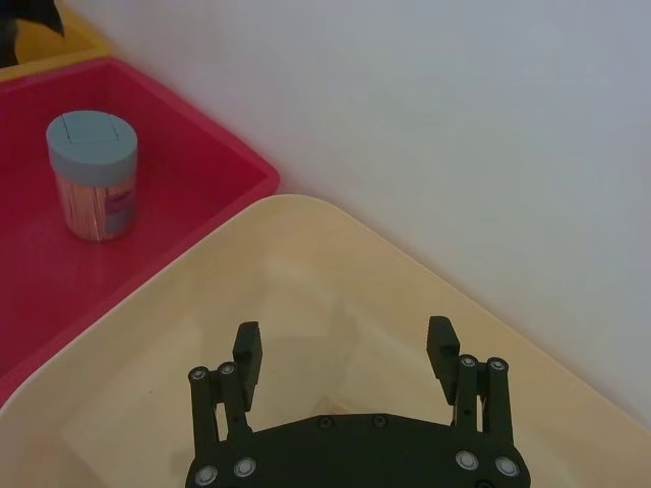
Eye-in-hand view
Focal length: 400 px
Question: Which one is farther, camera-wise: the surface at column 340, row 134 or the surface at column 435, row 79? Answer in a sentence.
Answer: When the surface at column 340, row 134 and the surface at column 435, row 79 are compared by camera distance, the farther is the surface at column 340, row 134.

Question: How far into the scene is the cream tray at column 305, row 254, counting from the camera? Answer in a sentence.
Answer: The distance between the lens and the cream tray at column 305, row 254 is 30.9 centimeters.

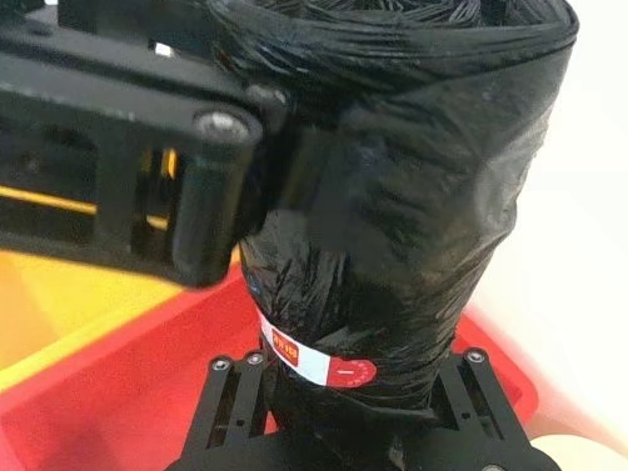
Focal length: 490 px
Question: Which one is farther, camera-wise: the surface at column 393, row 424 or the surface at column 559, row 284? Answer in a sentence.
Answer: When the surface at column 393, row 424 and the surface at column 559, row 284 are compared by camera distance, the farther is the surface at column 559, row 284.

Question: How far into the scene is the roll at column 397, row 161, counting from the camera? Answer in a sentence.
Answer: The distance between the lens and the roll at column 397, row 161 is 7.2 centimeters.

